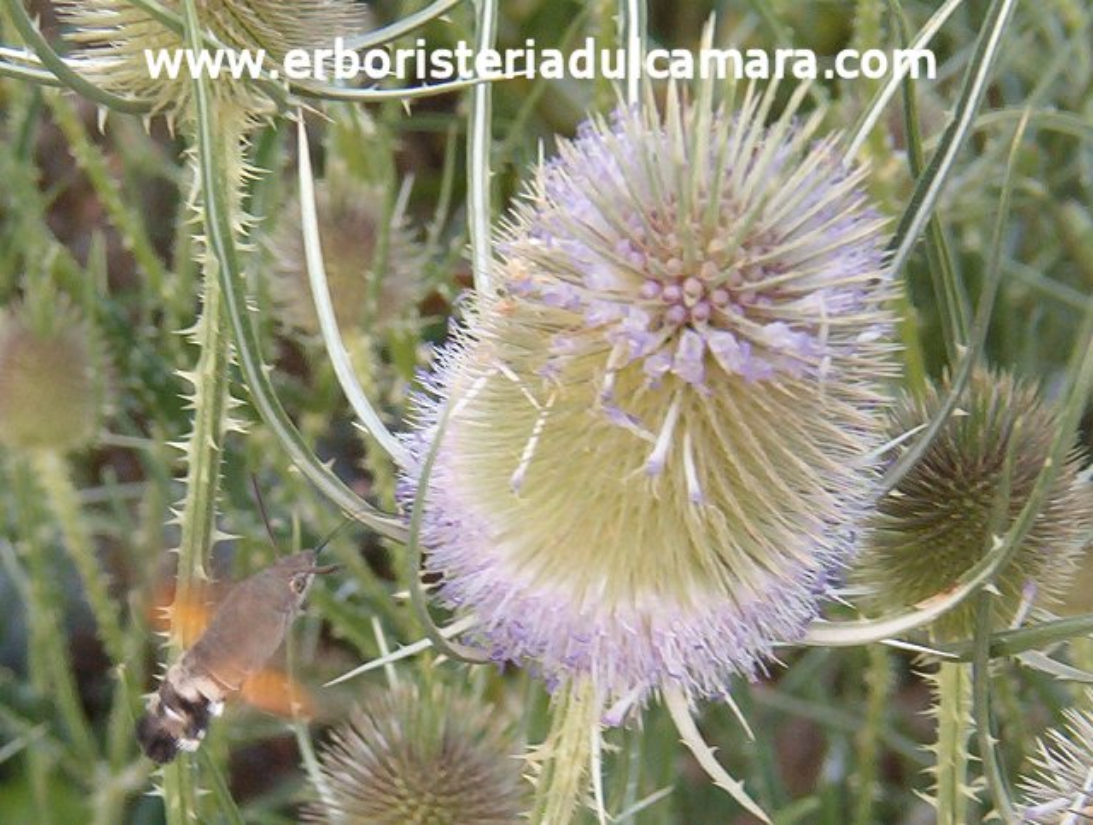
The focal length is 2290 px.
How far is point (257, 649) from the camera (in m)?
0.320
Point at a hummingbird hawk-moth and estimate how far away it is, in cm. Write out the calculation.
Pixel: (226, 653)
Opposite edges: (147, 755), (328, 537)
Size in the image = sqrt((328 - 147)^2 + (755 - 537)^2) = 283 px
Actual size ≈ 4.0 cm
Depth = focal length * actual size / size in the image = 2290 * 4.0 / 283 = 32.4 cm
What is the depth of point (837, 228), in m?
0.293
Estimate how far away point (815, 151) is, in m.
0.291
